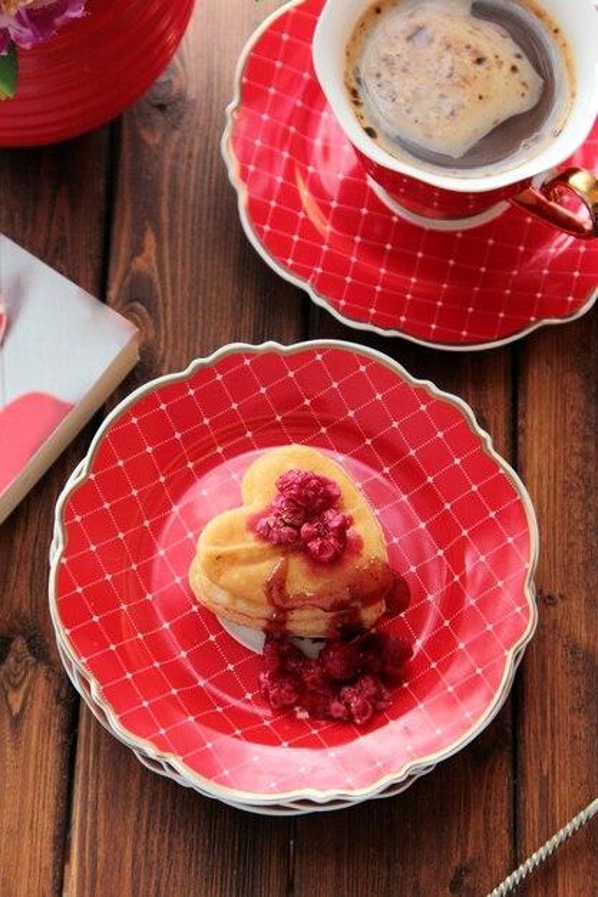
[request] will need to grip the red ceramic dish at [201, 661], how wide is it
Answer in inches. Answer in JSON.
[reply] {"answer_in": 6.5}
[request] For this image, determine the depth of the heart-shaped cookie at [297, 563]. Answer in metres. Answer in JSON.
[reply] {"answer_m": 0.609}
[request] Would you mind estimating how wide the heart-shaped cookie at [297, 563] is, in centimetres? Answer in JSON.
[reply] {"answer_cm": 6.3}
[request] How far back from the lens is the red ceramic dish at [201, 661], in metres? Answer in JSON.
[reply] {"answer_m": 0.626}
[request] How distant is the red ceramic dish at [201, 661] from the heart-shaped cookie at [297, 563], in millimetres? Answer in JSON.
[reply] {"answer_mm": 50}
